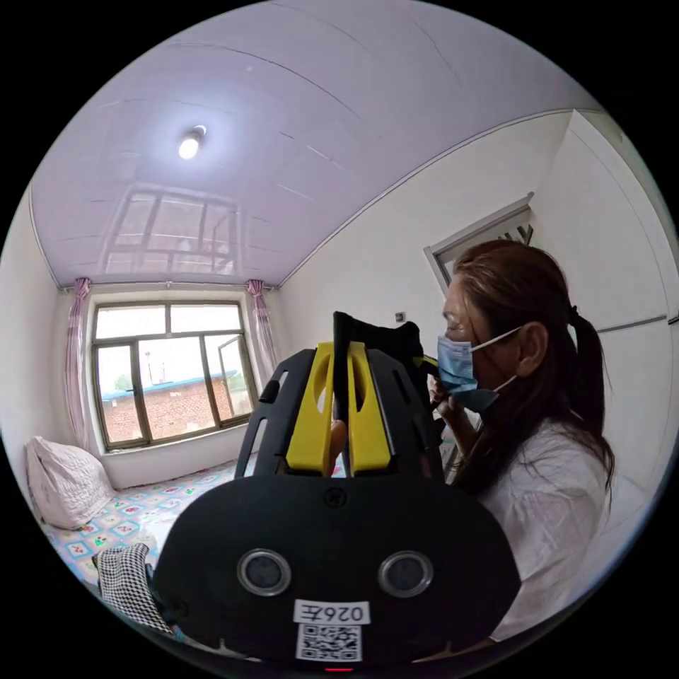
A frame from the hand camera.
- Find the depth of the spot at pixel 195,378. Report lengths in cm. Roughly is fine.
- ~232 cm
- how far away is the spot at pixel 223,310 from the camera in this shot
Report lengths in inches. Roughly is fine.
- ~107 in
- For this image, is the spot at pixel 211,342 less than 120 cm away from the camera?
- No
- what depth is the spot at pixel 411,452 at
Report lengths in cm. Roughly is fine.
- ~6 cm
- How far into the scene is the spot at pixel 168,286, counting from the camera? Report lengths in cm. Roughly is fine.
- ~200 cm
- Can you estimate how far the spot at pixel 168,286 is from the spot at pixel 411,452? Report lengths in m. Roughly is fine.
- ~3.19 m
